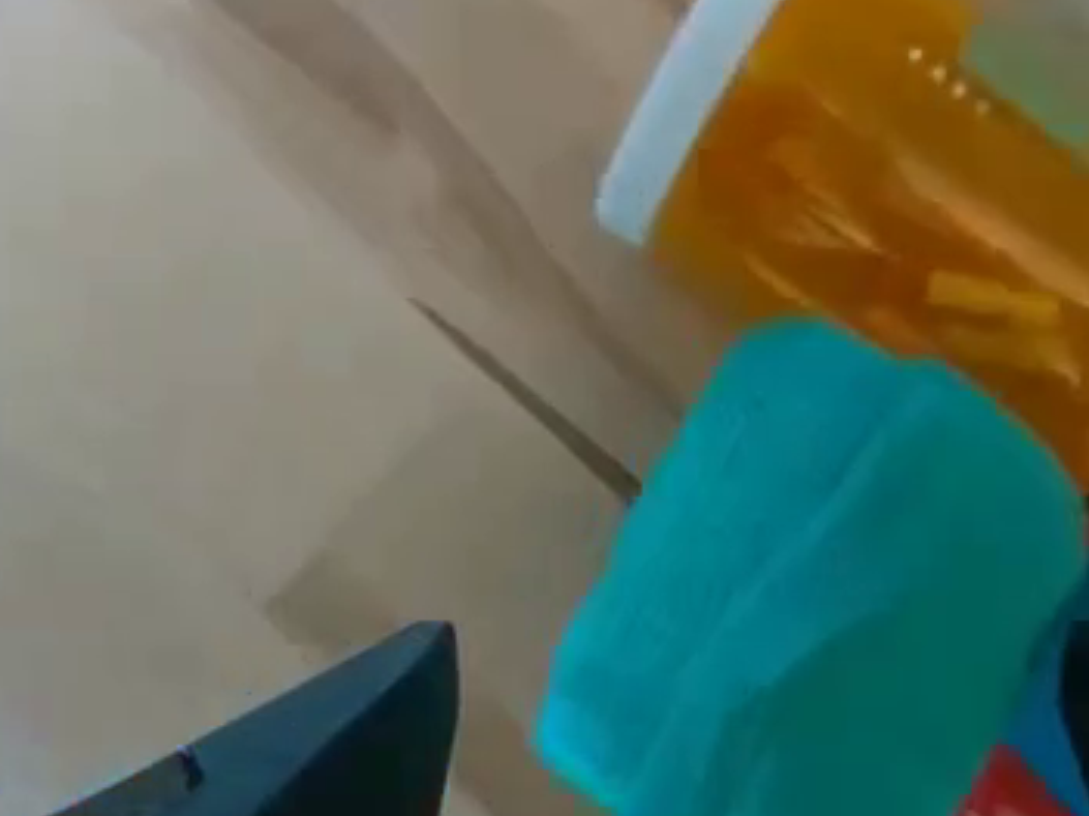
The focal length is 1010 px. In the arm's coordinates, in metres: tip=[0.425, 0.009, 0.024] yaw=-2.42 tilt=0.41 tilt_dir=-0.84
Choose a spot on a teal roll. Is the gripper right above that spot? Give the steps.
Teal roll: at (814, 622)
Going straight down, the gripper lands at: (791, 677)
Offset right in the picture ≈ 0.002 m
Offset up in the picture ≈ 0.006 m
Picture right, in the arm's axes = (cos(yaw), sin(yaw)) = (cos(-2.42), sin(-2.42)) = (-0.751, -0.661)
Picture up, in the arm's axes = (-sin(yaw), cos(yaw)) = (0.661, -0.751)
Move = offset right * picture right + offset up * picture up = 0.002 * (-0.751, -0.661) + 0.006 * (0.661, -0.751) = (0.002, -0.006) m
Goal = tip + move = (0.425, 0.009) + (0.002, -0.006) = (0.427, 0.003) m
Length of the move = sqrt(0.002^2 + (-0.006)^2) = 0.006 m
Lined up (within 0.02 m)? 0.006 < 0.02, so yes
